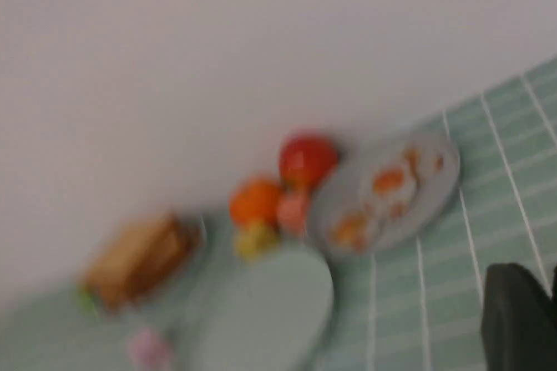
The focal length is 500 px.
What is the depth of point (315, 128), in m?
0.643
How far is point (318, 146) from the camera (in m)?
0.597
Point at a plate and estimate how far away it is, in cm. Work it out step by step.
Position in the image: (335, 198)
Endpoints: (306, 232), (459, 162)
Span in the image = √((459 - 306)² + (232 - 162)²) = 168 px
True span ≈ 17.7 cm
Distance from the camera = focal length × true span / span in the image = 500 × 17.7 / 168 = 52.7 cm
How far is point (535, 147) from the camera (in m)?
0.470
